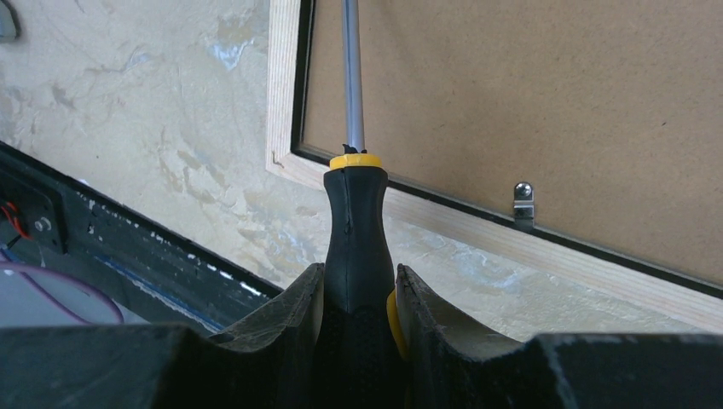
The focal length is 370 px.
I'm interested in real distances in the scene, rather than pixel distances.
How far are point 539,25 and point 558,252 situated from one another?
0.097 meters

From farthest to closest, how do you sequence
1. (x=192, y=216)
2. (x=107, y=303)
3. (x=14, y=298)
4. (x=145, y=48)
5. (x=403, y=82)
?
1. (x=14, y=298)
2. (x=107, y=303)
3. (x=192, y=216)
4. (x=145, y=48)
5. (x=403, y=82)

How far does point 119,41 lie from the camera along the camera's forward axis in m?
0.222

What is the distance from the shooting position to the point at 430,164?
176 mm

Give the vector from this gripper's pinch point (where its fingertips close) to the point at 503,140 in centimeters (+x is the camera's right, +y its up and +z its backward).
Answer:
(5.9, 5.6, -0.9)

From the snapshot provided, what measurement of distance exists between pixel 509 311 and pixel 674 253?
76mm

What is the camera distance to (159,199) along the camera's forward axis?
0.886 feet

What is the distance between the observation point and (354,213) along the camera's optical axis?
0.392 ft

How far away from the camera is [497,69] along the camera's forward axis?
14.7 cm

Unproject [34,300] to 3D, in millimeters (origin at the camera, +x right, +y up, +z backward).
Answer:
(-394, -107, -432)

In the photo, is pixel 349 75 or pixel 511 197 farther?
pixel 511 197

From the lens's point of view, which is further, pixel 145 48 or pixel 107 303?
pixel 107 303

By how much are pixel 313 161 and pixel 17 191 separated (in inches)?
12.65

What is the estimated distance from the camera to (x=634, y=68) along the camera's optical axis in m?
0.129

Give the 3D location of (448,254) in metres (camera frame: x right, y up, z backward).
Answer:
(0.042, -0.023, -0.194)

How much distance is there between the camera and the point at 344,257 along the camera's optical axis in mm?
116

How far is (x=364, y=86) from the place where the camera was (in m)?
0.174

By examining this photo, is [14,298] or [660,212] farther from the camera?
[14,298]

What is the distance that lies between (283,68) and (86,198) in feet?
0.806

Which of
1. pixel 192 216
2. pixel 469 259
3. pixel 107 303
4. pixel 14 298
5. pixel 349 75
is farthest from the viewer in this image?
pixel 14 298

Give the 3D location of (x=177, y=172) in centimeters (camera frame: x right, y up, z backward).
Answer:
(-13.0, 2.5, -25.0)

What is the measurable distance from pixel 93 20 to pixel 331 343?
0.251m

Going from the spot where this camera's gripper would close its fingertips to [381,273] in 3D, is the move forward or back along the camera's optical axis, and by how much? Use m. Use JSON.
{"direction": "back", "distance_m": 0.033}

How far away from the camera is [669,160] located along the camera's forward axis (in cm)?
13.6

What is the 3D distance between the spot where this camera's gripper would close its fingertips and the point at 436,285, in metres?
0.071

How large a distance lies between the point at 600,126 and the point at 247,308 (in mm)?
258

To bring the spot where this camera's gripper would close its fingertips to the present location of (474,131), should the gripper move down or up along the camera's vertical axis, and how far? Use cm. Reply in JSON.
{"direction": "up", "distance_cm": 6.0}
